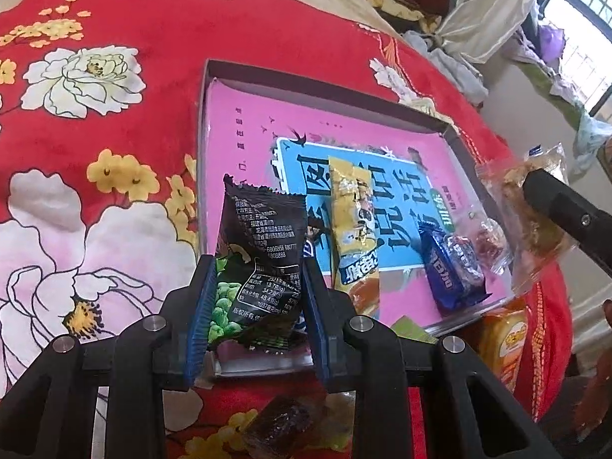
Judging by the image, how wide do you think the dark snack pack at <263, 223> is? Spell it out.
three centimetres

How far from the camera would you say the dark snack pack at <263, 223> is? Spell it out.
ten centimetres

